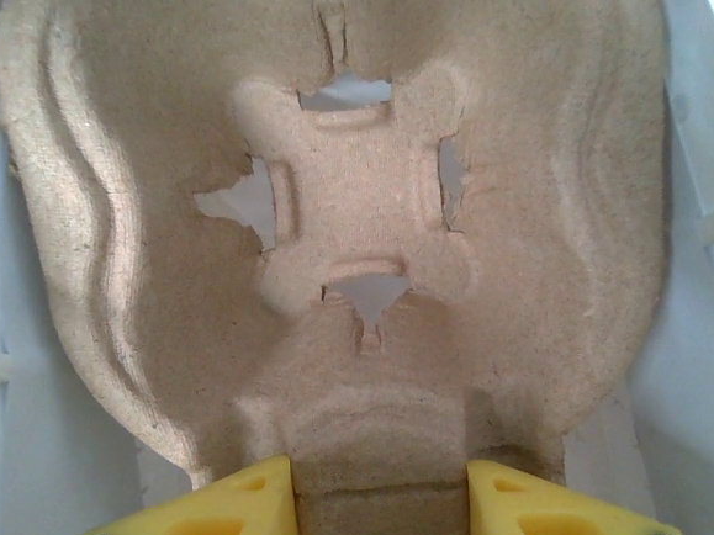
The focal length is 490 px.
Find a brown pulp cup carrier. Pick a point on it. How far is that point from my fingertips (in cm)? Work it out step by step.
Where the fingertips would meet: at (383, 484), depth ≈ 9.3 cm
Brown pulp cup carrier: at (357, 185), depth ≈ 10.0 cm
Forward = object depth - fingertip depth = 10.0 - 9.3 = 0.7 cm
Right of the fingertips ≈ -0.5 cm
Down from the fingertips ≈ -5.9 cm
Total distance = √(forward² + right² + down²) = √(0.7² + (-0.5)² + (-5.9)²) = 6.0 cm
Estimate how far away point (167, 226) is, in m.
0.087
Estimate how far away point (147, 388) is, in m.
0.084
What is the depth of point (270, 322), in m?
0.104
